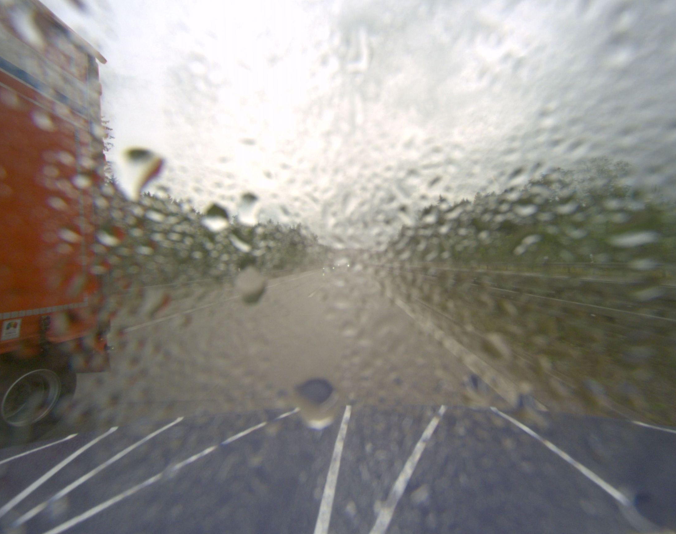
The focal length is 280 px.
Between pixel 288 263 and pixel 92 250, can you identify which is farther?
pixel 288 263

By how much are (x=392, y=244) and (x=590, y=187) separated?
9423 cm

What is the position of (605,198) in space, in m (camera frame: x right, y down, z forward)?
(66.68, -17.07, 67.02)

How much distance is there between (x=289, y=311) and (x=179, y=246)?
16.2 m

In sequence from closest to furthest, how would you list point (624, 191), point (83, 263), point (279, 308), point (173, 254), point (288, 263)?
point (83, 263)
point (279, 308)
point (173, 254)
point (288, 263)
point (624, 191)

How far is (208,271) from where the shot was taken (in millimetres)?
23798

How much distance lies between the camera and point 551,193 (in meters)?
72.3

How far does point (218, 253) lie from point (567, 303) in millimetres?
24483

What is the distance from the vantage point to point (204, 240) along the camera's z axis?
24.2m

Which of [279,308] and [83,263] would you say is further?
[279,308]

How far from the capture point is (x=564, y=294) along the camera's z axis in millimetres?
4518

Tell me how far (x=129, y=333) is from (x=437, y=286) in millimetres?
9751

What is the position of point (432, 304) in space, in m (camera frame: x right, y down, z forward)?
(3.34, 1.33, 9.75)

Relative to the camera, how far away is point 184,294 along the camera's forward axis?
55.1 ft

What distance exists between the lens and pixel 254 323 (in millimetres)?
8013

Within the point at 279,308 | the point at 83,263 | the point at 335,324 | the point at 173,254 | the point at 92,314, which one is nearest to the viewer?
the point at 83,263

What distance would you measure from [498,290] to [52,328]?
7.73 meters

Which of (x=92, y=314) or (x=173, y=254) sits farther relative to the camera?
(x=173, y=254)

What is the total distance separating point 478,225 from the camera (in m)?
68.7

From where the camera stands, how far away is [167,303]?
1330cm

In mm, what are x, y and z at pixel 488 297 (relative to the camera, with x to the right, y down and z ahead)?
(3669, 731, 6659)

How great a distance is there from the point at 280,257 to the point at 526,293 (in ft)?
140

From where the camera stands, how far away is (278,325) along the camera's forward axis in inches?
300
